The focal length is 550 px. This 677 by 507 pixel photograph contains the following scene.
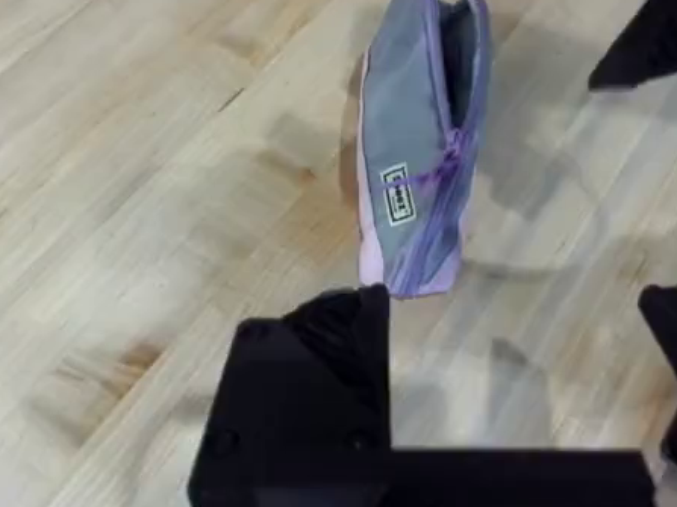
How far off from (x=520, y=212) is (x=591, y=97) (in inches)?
5.30

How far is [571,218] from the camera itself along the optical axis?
42.5cm

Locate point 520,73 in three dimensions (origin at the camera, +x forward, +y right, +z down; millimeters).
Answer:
(465, 157, -156)

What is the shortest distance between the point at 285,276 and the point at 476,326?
5.60 inches

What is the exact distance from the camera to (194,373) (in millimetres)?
372

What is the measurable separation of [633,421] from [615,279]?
10.7 cm

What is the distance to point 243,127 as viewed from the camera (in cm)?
42.9

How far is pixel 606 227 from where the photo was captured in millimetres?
425

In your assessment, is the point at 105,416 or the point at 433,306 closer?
the point at 105,416

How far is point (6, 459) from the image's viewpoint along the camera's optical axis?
1.148 feet

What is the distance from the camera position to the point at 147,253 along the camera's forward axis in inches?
15.53

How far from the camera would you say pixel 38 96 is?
0.427 meters

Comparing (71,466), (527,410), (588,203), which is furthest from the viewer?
(588,203)

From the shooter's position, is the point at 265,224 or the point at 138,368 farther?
the point at 265,224

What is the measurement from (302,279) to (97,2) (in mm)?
277

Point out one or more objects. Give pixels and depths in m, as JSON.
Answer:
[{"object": "bag", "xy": [418, 159], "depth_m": 0.347}]

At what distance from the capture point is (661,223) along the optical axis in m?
0.430

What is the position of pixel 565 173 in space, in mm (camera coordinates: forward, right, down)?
(438, 187, -66)
